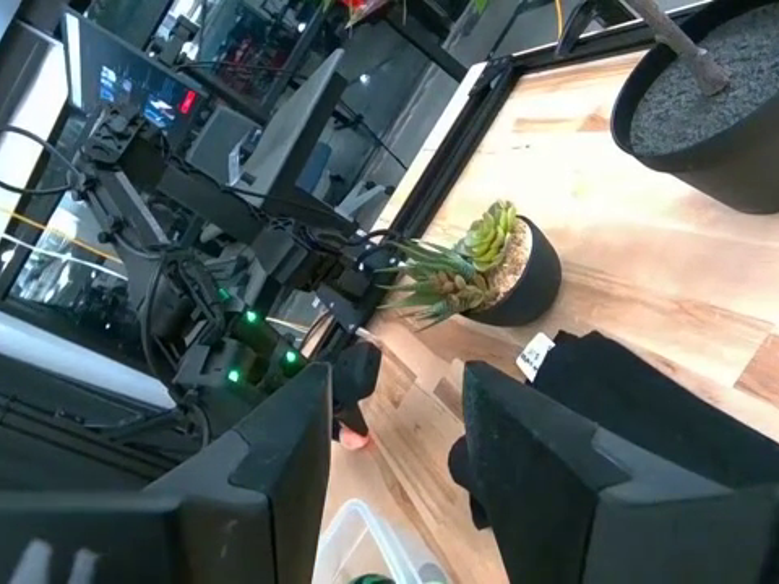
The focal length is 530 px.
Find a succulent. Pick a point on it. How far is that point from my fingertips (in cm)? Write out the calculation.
Where the fingertips would meet: pixel (405, 382), depth ≈ 10.9 cm
Succulent: pixel (482, 244), depth ≈ 45.9 cm
Forward = object depth - fingertip depth = 45.9 - 10.9 = 35.0 cm
Right of the fingertips ≈ 10.1 cm
Down from the fingertips ≈ -6.1 cm
Total distance = sqrt(forward^2 + right^2 + down^2) = sqrt(35.0^2 + 10.1^2 + (-6.1)^2) = 36.9 cm
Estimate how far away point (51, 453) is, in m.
0.660
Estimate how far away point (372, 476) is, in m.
0.560
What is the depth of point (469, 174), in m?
0.712
